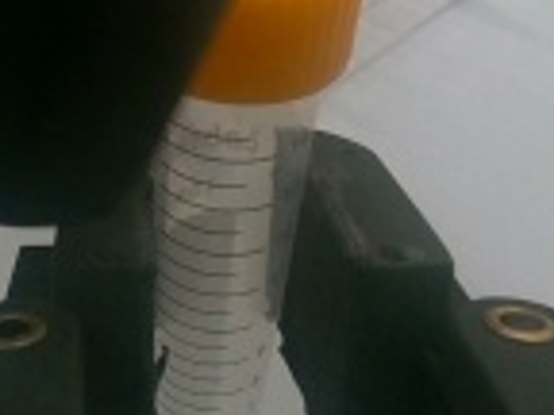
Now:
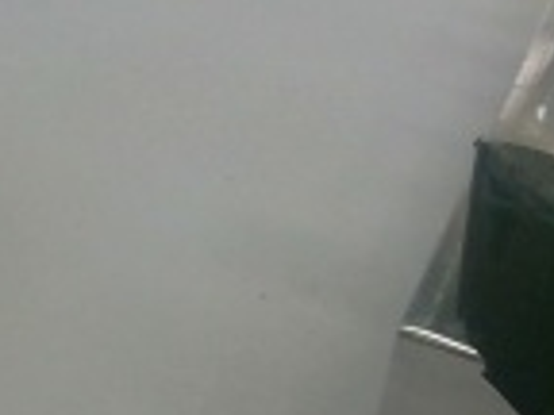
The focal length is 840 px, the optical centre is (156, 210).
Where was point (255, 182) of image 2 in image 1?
out of view
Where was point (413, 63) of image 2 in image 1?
out of view
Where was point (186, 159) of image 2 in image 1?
out of view
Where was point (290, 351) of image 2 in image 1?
out of view
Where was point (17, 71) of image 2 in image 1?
out of view
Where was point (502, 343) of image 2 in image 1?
on the gripper
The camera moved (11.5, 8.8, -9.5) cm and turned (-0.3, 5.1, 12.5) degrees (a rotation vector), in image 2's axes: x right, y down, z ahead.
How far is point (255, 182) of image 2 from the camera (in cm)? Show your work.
Same point in image 1: out of view, so can't triangulate
Depth by eye: about 25.8 cm
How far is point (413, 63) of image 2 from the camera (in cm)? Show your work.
Same point in image 1: out of view, so can't triangulate
Depth by eye: about 29.2 cm
